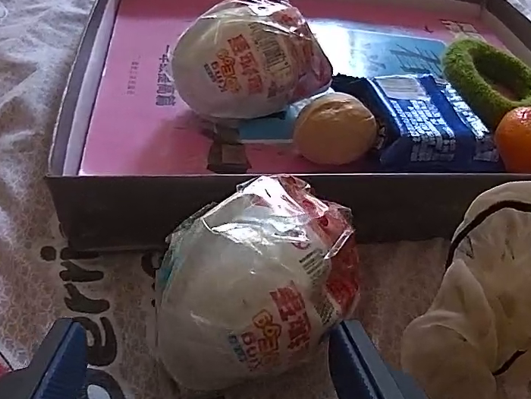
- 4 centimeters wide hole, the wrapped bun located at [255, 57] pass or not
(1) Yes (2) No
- 2
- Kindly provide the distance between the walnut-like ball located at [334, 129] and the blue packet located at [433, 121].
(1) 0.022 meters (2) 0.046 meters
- 2
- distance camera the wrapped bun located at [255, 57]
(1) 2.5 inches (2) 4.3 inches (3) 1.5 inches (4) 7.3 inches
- 4
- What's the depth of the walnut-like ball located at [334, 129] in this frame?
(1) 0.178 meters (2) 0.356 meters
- 1
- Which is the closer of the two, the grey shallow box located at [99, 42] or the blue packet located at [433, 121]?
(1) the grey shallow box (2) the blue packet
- 2
